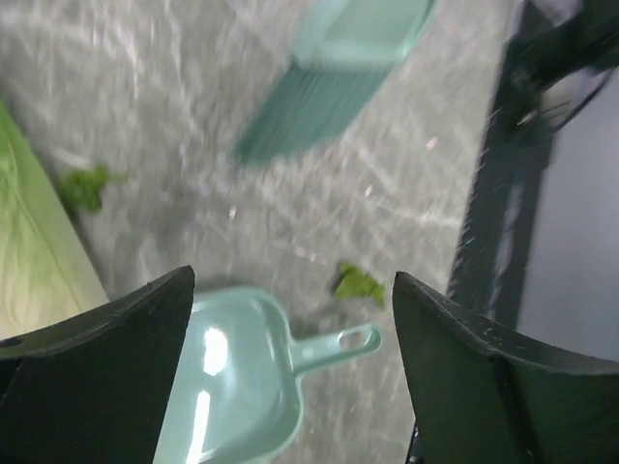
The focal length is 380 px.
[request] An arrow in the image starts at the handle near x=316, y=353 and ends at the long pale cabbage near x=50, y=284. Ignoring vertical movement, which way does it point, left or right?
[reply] Left
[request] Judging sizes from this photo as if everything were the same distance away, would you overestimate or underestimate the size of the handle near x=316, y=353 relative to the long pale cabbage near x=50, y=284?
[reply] Underestimate
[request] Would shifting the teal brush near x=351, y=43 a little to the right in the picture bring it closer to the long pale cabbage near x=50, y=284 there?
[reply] No
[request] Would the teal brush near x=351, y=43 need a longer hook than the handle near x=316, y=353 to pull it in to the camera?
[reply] No
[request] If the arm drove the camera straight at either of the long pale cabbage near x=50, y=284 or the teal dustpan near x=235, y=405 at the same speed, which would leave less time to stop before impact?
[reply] The long pale cabbage
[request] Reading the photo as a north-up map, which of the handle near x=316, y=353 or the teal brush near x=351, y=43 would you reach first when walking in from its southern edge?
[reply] The handle
